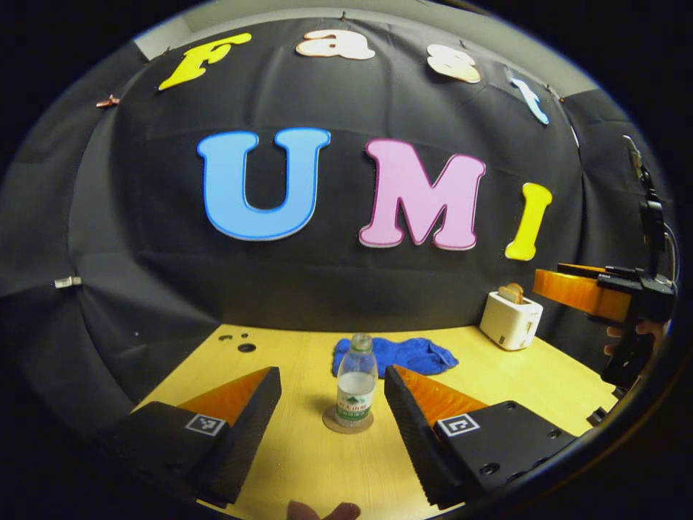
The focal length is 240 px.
Q1. Find the distance between the round tan coaster at (330,421) and the camera. Answer in centimetres. Roughly is fine. Digits only.
A1. 32

Q2. How far is the spot at pixel (267,109) from me, looking through this camera? Answer in centimetres. Roughly is fine. Digits only.
A2. 43

Q3. Of the spot at pixel (242,133) and the spot at pixel (297,403), is the latter farther from the camera? Return a boolean.
A3. False

Q4. What's the range from the camera to the spot at pixel (436,131)? Answer in centimetres. Roughly is fine. Digits only.
A4. 49

Q5. Distance from camera to the spot at pixel (351,163): does it exceed 20 cm? Return a boolean.
A5. True

Q6. Estimate the camera's range to the spot at pixel (229,135). Answer in centimetres. Roughly is fine. Digits only.
A6. 44

Q7. Is the camera more than 24 cm away from the spot at pixel (425,241)? Return a boolean.
A7. True

